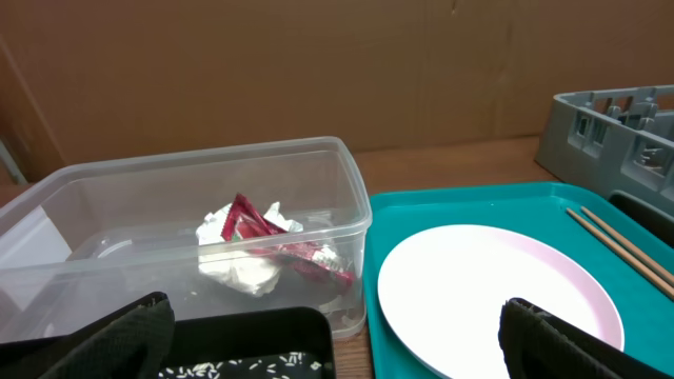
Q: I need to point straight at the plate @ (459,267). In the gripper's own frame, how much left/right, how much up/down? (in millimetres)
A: 120 millimetres to the right / 144 millimetres down
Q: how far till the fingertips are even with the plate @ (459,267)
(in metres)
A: 0.197 metres
